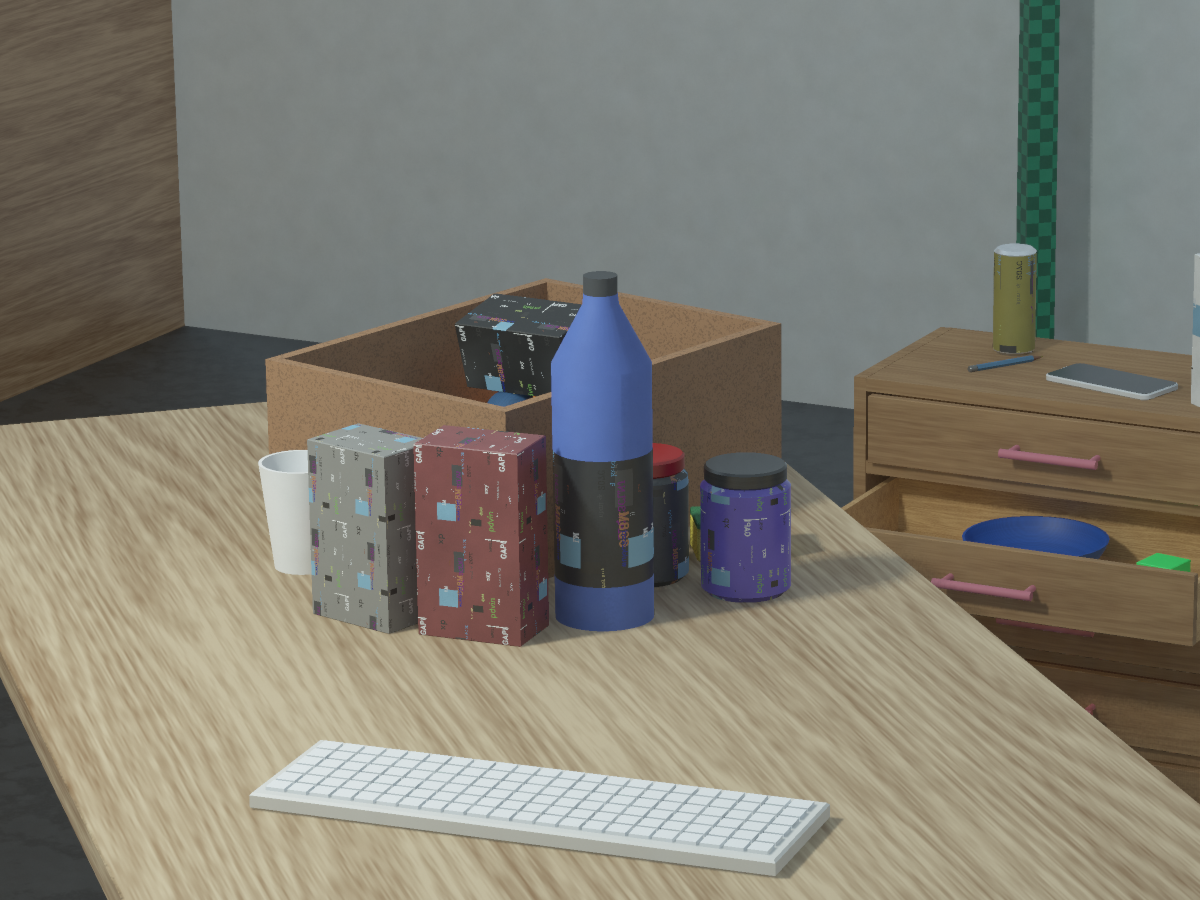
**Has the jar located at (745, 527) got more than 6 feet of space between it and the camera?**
yes

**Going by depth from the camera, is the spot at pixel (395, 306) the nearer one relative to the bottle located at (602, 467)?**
no

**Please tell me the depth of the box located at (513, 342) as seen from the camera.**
13 feet

